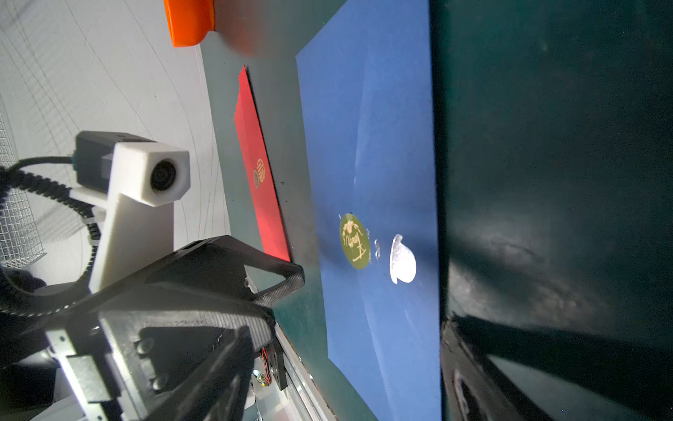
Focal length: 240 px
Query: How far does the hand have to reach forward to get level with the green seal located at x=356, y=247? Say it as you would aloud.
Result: five centimetres
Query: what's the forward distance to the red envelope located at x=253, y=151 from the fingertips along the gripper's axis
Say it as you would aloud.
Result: twenty-two centimetres
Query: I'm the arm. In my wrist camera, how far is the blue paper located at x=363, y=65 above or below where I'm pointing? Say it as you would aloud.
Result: nine centimetres up
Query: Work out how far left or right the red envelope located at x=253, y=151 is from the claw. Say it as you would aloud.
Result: eleven centimetres left
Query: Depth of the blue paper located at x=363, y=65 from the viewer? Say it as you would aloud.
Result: eleven centimetres
